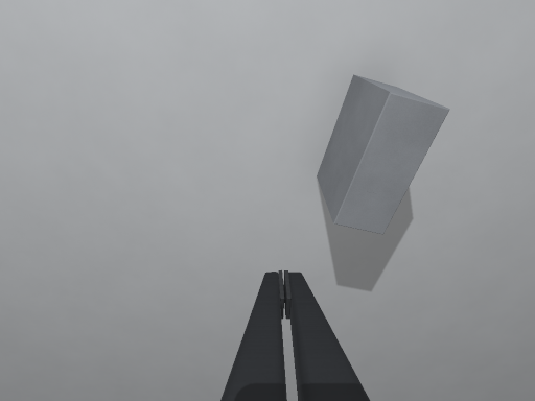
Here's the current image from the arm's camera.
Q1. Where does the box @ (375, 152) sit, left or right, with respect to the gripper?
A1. Right

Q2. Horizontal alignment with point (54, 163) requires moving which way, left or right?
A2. Left

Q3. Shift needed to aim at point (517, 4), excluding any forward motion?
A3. 20.2 cm to the right, 12.5 cm up

